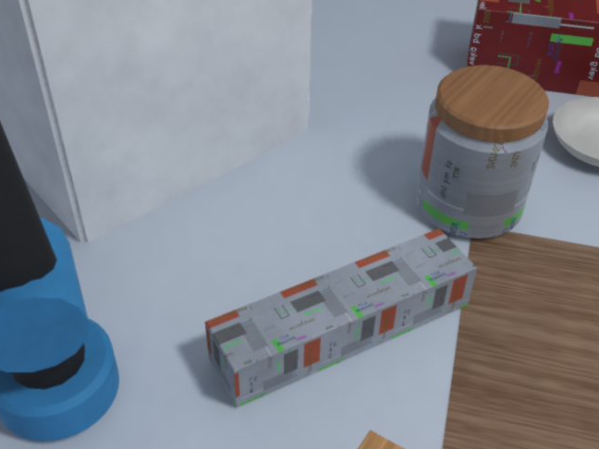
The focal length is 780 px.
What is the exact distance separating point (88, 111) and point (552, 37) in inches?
16.83

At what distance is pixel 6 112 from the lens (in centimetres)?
60.3

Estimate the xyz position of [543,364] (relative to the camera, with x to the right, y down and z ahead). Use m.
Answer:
(0.162, 0.093, 0.528)

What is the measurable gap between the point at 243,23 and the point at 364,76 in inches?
8.51

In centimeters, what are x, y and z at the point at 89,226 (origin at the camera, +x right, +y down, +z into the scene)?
(-16.1, 0.2, 59.6)

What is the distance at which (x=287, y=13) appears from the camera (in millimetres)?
611

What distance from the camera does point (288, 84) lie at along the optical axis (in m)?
0.66

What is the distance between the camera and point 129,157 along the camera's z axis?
0.58 m

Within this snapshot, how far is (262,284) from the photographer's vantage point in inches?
22.68

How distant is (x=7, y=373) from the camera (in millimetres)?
474

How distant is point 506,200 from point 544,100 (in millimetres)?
76

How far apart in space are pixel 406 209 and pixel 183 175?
0.18 metres

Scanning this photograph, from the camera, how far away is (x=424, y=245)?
1.802ft

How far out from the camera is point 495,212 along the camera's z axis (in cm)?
58.7

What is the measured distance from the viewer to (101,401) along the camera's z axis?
48.0cm

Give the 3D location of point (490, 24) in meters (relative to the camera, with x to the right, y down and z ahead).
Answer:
(0.175, -0.183, 0.725)
